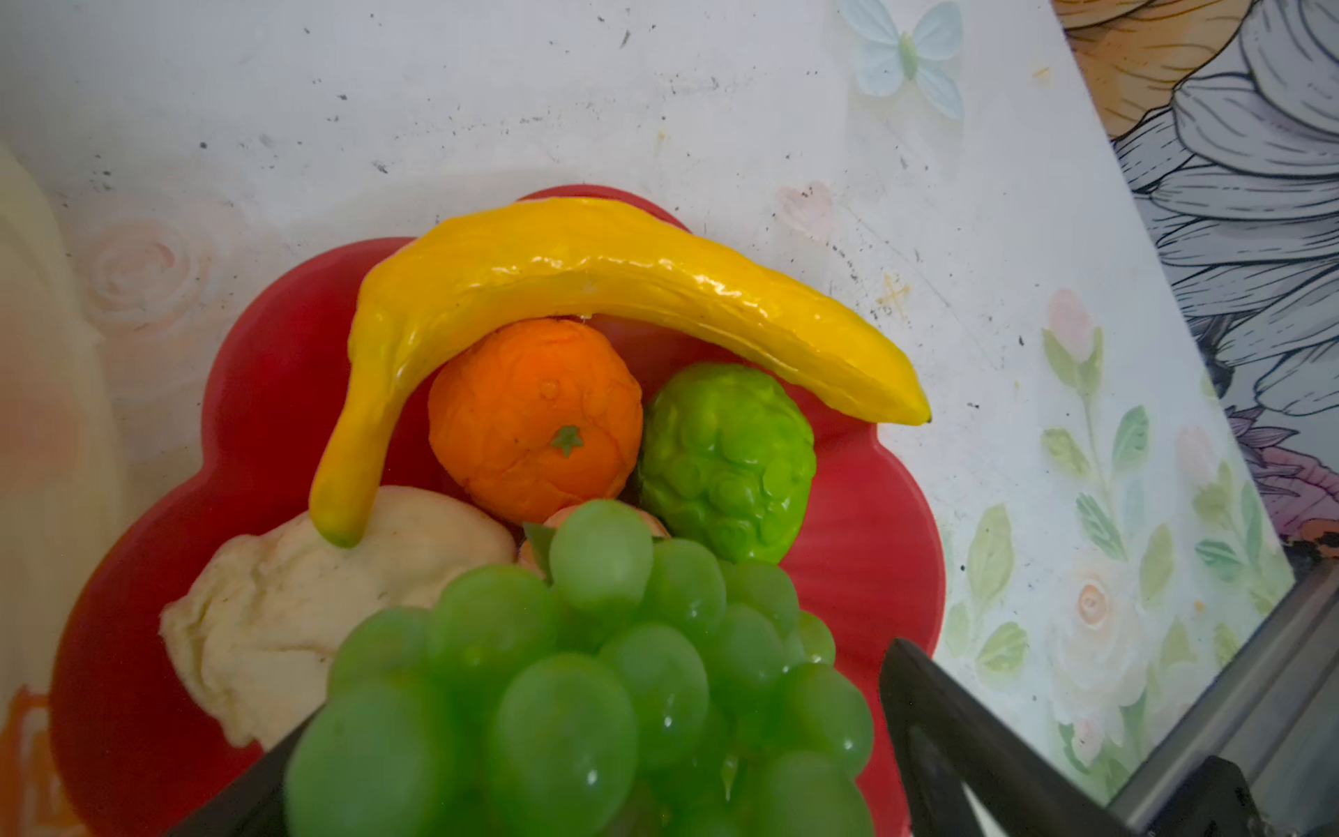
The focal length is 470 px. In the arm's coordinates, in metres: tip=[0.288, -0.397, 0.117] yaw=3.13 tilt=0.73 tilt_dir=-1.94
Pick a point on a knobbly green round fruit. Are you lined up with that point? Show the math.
Knobbly green round fruit: at (727, 466)
Going straight down, the gripper lands at: (574, 593)
Gap right in the image ≈ 0.036 m
Gap up in the image ≈ 0.042 m
Image right, in the arm's axes = (cos(yaw), sin(yaw)) = (cos(3.13), sin(3.13)) = (-1.000, 0.012)
Image up, in the arm's axes = (-sin(yaw), cos(yaw)) = (-0.012, -1.000)
Move = gap right * image right + gap up * image up = 0.036 * (-1.000, 0.012) + 0.042 * (-0.012, -1.000) = (-0.037, -0.042) m
New position = tip + move = (0.288, -0.397) + (-0.037, -0.042) = (0.251, -0.439) m
Distance to move = sqrt((-0.037)^2 + (-0.042)^2) = 0.056 m
Lined up (within 0.02 m)? 0.056 >= 0.02, so no
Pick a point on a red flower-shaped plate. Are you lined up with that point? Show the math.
Red flower-shaped plate: at (146, 759)
Going straight down, the gripper lands at: (574, 593)
Gap right in the image ≈ -0.106 m
Gap up in the image ≈ -0.023 m
Image right, in the arm's axes = (cos(yaw), sin(yaw)) = (cos(3.13), sin(3.13)) = (-1.000, 0.012)
Image up, in the arm's axes = (-sin(yaw), cos(yaw)) = (-0.012, -1.000)
Move = gap right * image right + gap up * image up = -0.106 * (-1.000, 0.012) + (-0.023) * (-0.012, -1.000) = (0.106, 0.022) m
New position = tip + move = (0.288, -0.397) + (0.106, 0.022) = (0.394, -0.375) m
Distance to move = sqrt(0.106^2 + 0.022^2) = 0.108 m
Lined up (within 0.02 m)? 0.108 >= 0.02, so no
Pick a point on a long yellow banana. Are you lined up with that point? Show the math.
Long yellow banana: at (555, 257)
Going straight down, the gripper lands at: (574, 593)
Gap right in the image ≈ -0.019 m
Gap up in the image ≈ 0.095 m
Image right, in the arm's axes = (cos(yaw), sin(yaw)) = (cos(3.13), sin(3.13)) = (-1.000, 0.012)
Image up, in the arm's axes = (-sin(yaw), cos(yaw)) = (-0.012, -1.000)
Move = gap right * image right + gap up * image up = -0.019 * (-1.000, 0.012) + 0.095 * (-0.012, -1.000) = (0.018, -0.095) m
New position = tip + move = (0.288, -0.397) + (0.018, -0.095) = (0.306, -0.492) m
Distance to move = sqrt(0.018^2 + (-0.095)^2) = 0.097 m
Lined up (within 0.02 m)? 0.097 >= 0.02, so no
